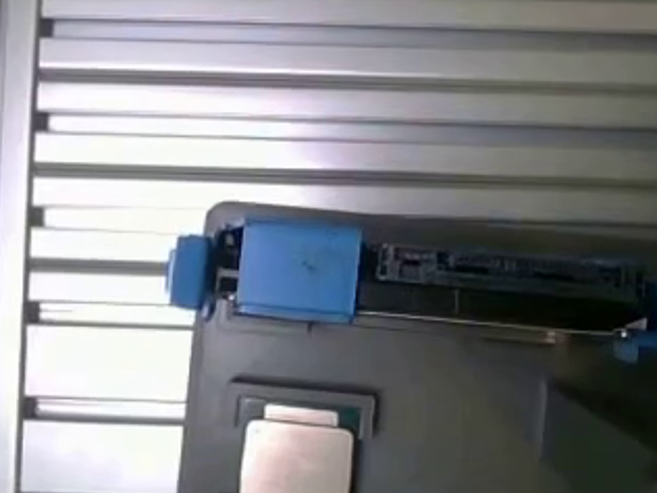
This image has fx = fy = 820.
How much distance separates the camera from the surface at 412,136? 13.2 in
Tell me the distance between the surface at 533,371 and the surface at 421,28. 5.7 in
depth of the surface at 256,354 12.8 in
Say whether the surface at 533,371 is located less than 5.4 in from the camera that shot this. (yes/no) No
